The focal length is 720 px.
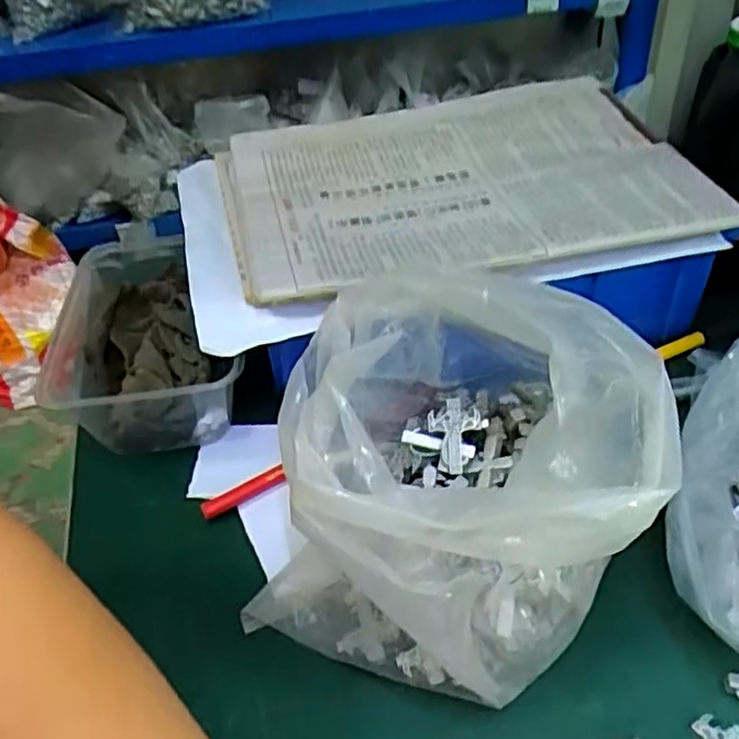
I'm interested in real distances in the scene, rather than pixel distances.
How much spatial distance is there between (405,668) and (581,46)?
1.865m

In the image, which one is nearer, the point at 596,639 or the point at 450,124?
the point at 596,639

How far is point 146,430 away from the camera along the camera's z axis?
1.371 ft

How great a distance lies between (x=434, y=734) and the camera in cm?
29.3

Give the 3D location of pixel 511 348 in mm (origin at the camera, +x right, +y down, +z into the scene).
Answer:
(70, -10, 351)

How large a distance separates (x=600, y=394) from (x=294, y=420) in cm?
11.7

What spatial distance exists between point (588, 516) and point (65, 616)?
0.186 m

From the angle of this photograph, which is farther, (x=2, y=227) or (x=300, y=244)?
(x=2, y=227)

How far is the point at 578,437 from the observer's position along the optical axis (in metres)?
0.255

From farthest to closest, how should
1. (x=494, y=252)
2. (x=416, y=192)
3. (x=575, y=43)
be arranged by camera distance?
(x=575, y=43)
(x=416, y=192)
(x=494, y=252)

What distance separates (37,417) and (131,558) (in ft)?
4.561

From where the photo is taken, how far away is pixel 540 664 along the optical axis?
294mm

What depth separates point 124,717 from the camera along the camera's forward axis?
233 millimetres

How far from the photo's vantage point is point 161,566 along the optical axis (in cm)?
36.0

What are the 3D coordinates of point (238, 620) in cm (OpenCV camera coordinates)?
(-6.2, 11.8, 33.7)

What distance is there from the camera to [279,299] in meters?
0.364

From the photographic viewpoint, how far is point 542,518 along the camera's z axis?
0.245 meters

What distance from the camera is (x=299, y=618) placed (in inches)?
12.80

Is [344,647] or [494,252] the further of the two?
[494,252]

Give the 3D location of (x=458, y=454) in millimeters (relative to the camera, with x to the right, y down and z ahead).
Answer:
(41, 40, 336)

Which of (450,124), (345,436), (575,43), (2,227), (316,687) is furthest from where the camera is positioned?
(2,227)

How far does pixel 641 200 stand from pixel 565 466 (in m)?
0.220

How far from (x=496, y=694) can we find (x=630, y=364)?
0.143 meters
